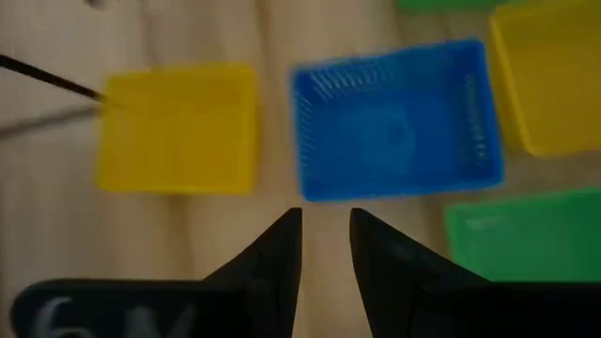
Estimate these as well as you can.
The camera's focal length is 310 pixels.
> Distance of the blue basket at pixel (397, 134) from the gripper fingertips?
19.7 centimeters
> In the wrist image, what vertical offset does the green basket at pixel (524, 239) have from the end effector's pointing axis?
8.9 centimeters down
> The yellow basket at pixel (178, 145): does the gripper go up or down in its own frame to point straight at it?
down
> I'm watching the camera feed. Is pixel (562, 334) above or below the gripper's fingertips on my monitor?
below
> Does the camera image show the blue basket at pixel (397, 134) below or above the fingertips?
above
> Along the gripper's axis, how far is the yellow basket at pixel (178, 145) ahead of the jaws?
20.9 centimeters
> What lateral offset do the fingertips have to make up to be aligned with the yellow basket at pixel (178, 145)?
14.0 centimeters left
